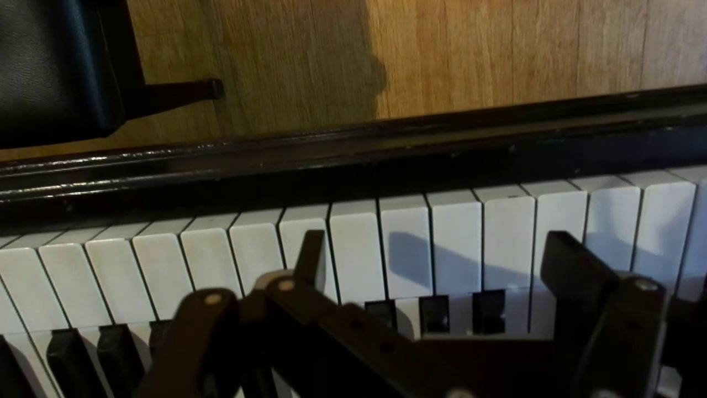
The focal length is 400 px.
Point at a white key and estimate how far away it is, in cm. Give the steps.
Position in the image: (404, 209)
Edges: (402, 196), (411, 296)
Size in the image = √((411 − 402)² + (296 − 196)²) = 100 px
True size ≈ 5.0 cm
Depth = focal length × true size ÷ size in the image = 400 × 5.0 ÷ 100 = 20.0 cm
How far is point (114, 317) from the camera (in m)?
0.207
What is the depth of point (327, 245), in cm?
19.1
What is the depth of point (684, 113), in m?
0.198
